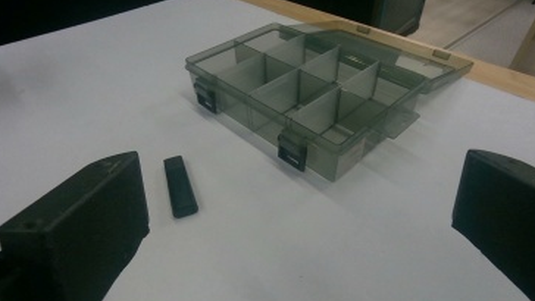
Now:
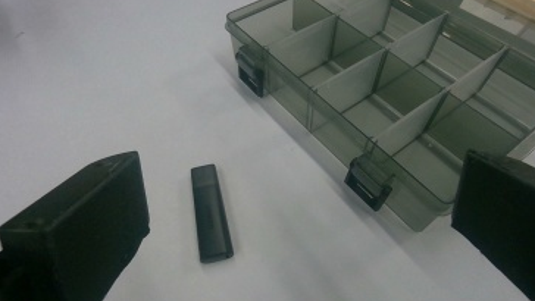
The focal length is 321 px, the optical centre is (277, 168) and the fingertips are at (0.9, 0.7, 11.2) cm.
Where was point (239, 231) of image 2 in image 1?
[202, 196]
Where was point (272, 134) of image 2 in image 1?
[225, 136]
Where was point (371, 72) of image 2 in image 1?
[292, 86]
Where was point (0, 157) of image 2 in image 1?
[7, 172]
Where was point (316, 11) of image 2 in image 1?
[251, 53]
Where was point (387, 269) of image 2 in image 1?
[312, 206]
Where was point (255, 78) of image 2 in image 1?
[208, 98]
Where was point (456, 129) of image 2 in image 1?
[355, 119]
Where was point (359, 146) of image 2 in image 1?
[281, 124]
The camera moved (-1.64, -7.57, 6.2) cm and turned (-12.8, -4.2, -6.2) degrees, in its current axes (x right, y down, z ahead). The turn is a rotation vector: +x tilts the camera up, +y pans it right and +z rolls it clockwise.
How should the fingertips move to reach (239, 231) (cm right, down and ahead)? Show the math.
Same point in image 1: (202, 196)
Lens distortion: small
Corrected for the turn = (202, 196) rotated by (12.8, 4.2, 6.2) degrees = (227, 117)
Shift in y = 117 − 231 = -114 px
Pixels from centre = 117 − 168 = -51 px
Depth = (focal length × move down − pixels from centre × move ahead) ÷ shift = (321 × (-7.57) − (-51) × 6.2) ÷ (-114) = (-2429.97 − (-316.2)) ÷ (-114) = -2113.77 ÷ (-114) = 18.5 cm
Right of the camera = (x − centre x) × depth ÷ focal length = (239 − 277) × 18.5 ÷ 321 = -2.2 cm
Down from the camera = (y − centre y) × depth ÷ focal length = (231 − 168) × 18.5 ÷ 321 = 3.6 cm
From the fingertips = (right, down, depth) − fingertips = (-2.2, 3.6, 18.5) − (0.9, 0.7, 11.2) = (-3.1, 2.9, 7.3) cm
If I closed now, would that point be between the fingertips? no
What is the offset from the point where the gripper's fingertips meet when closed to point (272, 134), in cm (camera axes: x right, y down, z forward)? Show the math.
Same point in image 1: (225, 136)
Lens distortion: small
Corrected for the turn = (225, 136) rotated by (12.8, 4.2, 6.2) degrees = (255, 57)
Shift in y = 57 − 134 = -77 px
Pixels from centre = 57 − 168 = -111 px
Depth = (focal length × move down − pixels from centre × move ahead) ÷ shift = (321 × (-7.57) − (-111) × 6.2) ÷ (-77) = (-2429.97 − (-688.2)) ÷ (-77) = -1741.77 ÷ (-77) = 22.6 cm
Right of the camera = (x − centre x) × depth ÷ focal length = (272 − 277) × 22.6 ÷ 321 = -0.4 cm
Down from the camera = (y − centre y) × depth ÷ focal length = (134 − 168) × 22.6 ÷ 321 = -2.4 cm
From the fingertips = (right, down, depth) − fingertips = (-0.4, -2.4, 22.6) − (0.9, 0.7, 11.2) = (-1.3, -3.1, 11.4) cm
If I closed now, would that point be between the fingertips? no
